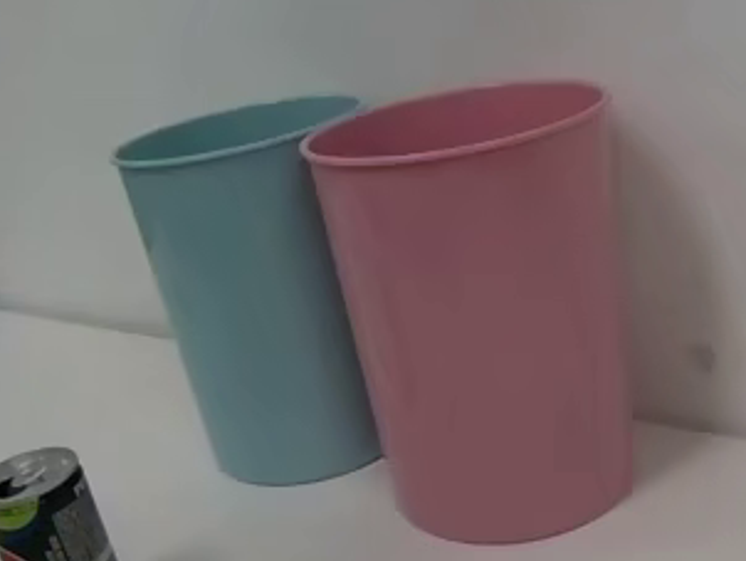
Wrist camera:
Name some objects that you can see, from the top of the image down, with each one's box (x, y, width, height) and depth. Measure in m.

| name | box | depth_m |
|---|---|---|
| pink trash bin | [301, 82, 331, 462] | 0.461 |
| light blue trash bin | [114, 96, 266, 388] | 0.555 |

